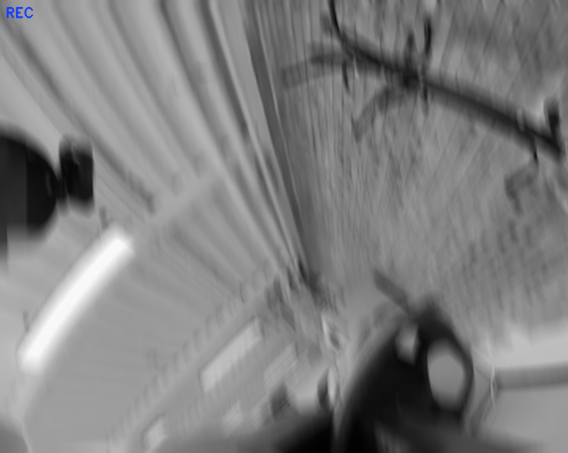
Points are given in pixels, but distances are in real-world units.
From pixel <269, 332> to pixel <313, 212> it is three hundred thirty-two centimetres.
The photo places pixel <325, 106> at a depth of one hundred twenty-seven centimetres.
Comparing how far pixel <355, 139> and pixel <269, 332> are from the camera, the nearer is pixel <355, 139>.
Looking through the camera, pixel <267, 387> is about four hundred thirty-six centimetres away.
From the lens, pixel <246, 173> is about one hundred ninety-eight centimetres away.
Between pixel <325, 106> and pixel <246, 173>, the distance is ninety centimetres.
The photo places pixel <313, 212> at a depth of two hundred twenty-eight centimetres.
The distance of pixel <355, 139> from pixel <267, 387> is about four hundred ninety-six centimetres.
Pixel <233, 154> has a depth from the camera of two hundred thirteen centimetres.
